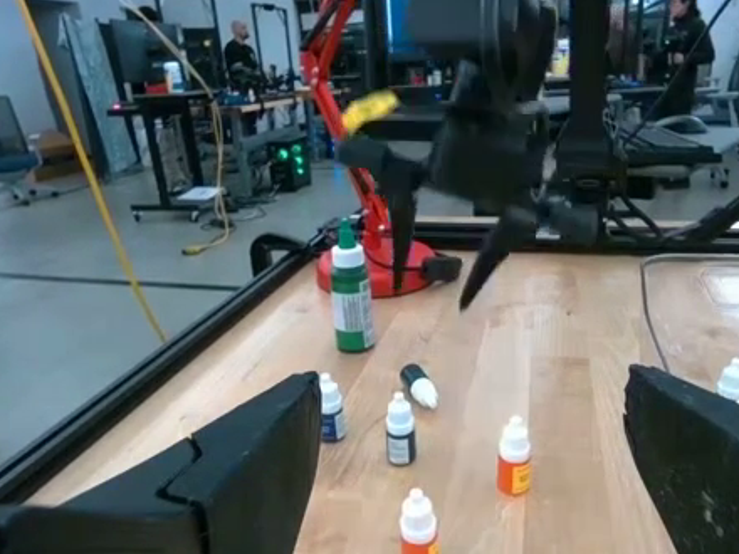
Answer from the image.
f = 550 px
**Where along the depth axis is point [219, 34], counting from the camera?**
About 422.3 cm.

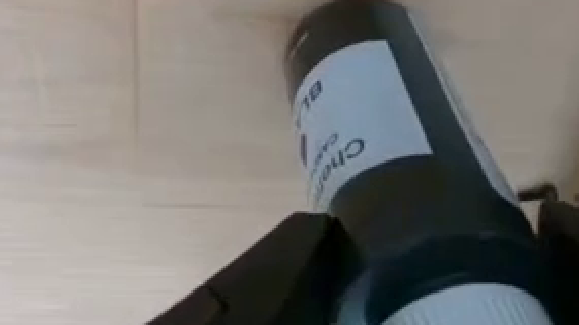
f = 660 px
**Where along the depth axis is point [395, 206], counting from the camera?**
About 9.6 cm.

